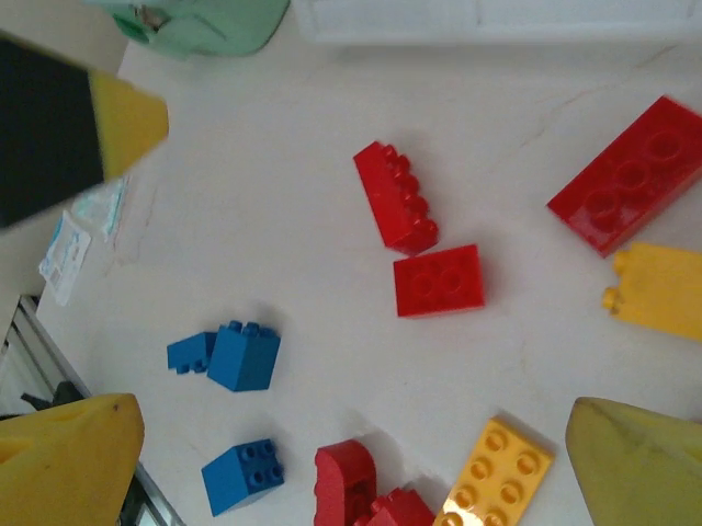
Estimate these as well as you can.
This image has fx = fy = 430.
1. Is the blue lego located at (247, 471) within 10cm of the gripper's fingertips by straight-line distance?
No.
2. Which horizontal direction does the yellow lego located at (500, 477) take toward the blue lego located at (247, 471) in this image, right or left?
left
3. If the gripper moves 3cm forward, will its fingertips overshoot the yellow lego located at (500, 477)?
No.
